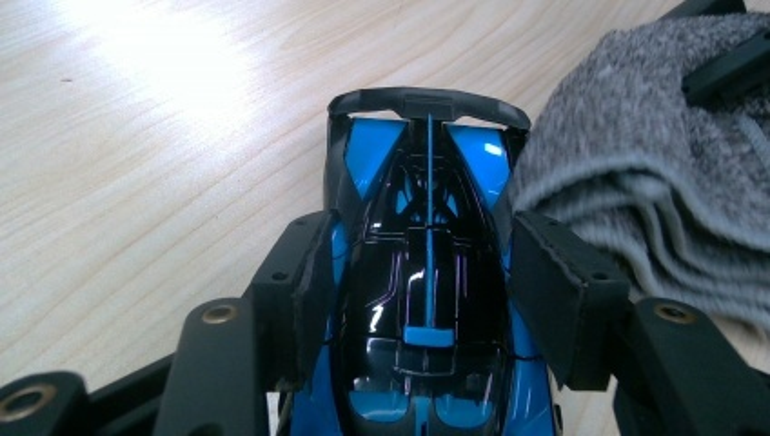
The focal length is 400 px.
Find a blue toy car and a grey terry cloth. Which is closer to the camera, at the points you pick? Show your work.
Blue toy car: at (431, 367), depth ≈ 8.4 cm
Grey terry cloth: at (643, 168), depth ≈ 11.6 cm
Comparison: 8.4 < 11.6
Closer: blue toy car
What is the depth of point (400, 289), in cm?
9.0
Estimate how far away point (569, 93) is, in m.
0.14
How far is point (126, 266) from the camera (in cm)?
13.2
